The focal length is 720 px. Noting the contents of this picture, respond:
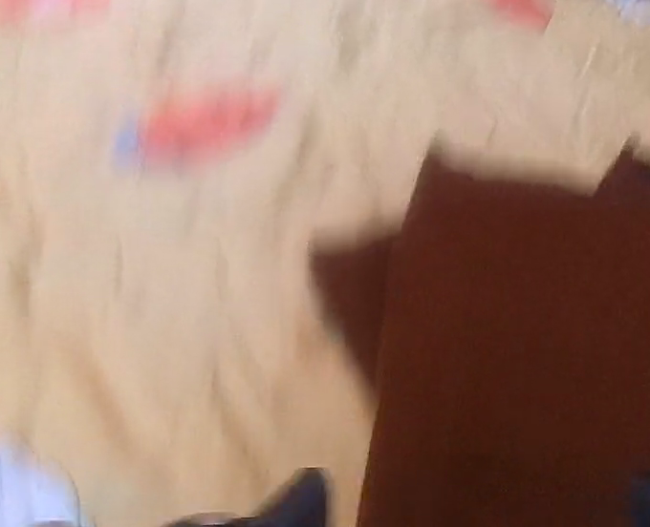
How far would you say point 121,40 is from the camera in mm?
403

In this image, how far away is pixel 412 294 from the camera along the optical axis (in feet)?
0.907

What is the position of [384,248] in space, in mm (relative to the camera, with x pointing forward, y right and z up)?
(299, 25, 6)

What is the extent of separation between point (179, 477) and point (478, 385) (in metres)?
0.108

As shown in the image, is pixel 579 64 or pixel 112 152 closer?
pixel 112 152

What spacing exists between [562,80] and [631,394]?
0.947 ft

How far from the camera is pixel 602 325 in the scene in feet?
0.908

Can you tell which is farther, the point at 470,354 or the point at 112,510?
the point at 470,354

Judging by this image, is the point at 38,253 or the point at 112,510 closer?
the point at 112,510

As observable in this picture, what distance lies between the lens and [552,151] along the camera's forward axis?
0.389m

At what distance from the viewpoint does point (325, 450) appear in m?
0.233

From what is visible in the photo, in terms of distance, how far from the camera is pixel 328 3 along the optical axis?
0.484 metres

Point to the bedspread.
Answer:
[16,249]

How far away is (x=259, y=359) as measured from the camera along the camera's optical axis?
0.841ft

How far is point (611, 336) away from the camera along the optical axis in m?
0.273

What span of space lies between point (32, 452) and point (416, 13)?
0.407 m

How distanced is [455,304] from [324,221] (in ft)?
0.240

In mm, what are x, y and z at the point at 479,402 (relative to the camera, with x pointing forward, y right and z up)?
(240, 53, -48)
